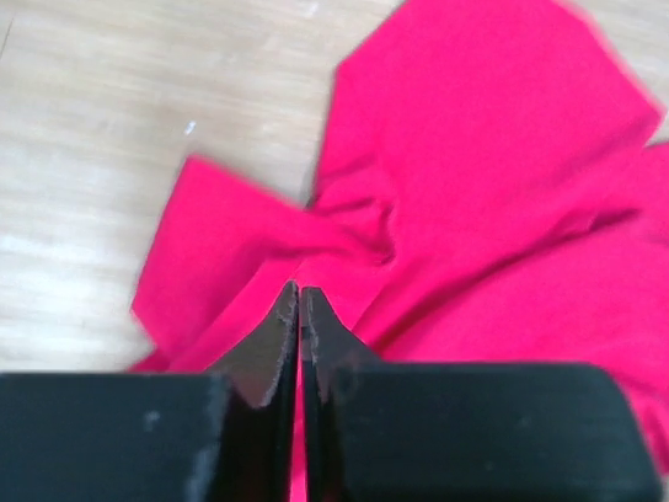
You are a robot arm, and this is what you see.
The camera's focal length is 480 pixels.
<question>How much distance separates the camera from the spot at x=193, y=67?</question>
<answer>10.3 inches</answer>
<question>Does the spot at x=568, y=487 appear deeper in the image than the spot at x=277, y=154? (yes/no)</question>
<answer>No</answer>
<question>Estimate the real-world distance between the spot at x=471, y=28 and the spot at x=277, y=154.</question>
<answer>5.5 inches</answer>
<question>From this vantage point, how far off is the spot at x=422, y=346?</question>
<answer>10.8 inches</answer>
<question>Estimate how far from the lens the spot at x=328, y=258 is.</question>
<answer>10.5 inches</answer>
<question>How far is the spot at x=471, y=28 from where the picture was taken?</question>
<answer>11.3 inches</answer>
<question>What distance is the spot at x=143, y=124 from the camera at?</question>
<answer>10.2 inches</answer>
